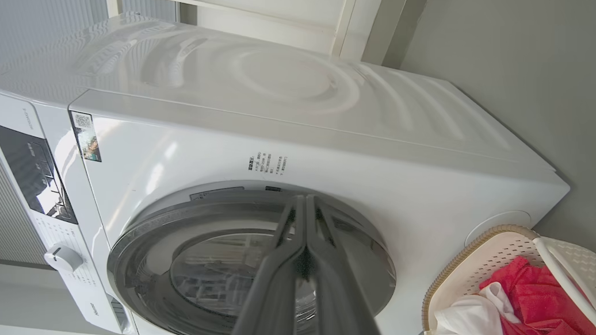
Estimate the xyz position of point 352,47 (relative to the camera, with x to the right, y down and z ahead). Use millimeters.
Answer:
(237, -512, 1186)

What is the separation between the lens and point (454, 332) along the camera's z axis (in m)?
0.458

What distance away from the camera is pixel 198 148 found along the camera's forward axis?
0.357 meters

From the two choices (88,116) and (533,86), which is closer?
(88,116)

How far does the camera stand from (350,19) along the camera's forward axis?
1081mm

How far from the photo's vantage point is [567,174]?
1.442 ft

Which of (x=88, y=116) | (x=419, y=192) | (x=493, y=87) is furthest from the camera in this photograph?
(x=493, y=87)

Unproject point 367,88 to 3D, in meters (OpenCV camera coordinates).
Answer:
(0.142, -0.159, 0.564)

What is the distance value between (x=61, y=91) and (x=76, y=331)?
1.784 m

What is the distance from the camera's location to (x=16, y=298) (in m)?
1.600

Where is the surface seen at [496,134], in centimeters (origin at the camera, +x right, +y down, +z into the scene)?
(36.5, -6.0, 51.0)

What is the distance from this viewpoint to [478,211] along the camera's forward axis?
1.436 feet

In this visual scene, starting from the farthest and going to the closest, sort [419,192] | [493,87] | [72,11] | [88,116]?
1. [72,11]
2. [493,87]
3. [419,192]
4. [88,116]

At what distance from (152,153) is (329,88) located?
12.67 inches

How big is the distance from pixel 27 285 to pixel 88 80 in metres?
2.071

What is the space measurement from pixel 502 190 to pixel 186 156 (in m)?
0.449

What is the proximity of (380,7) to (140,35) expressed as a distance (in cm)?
91.8

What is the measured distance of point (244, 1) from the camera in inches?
42.20

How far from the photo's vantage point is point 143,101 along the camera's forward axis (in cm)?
36.0

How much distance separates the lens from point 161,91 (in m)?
0.387

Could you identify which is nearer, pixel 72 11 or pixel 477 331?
pixel 477 331

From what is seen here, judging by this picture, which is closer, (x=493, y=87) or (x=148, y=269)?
(x=148, y=269)

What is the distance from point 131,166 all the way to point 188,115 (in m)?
0.107
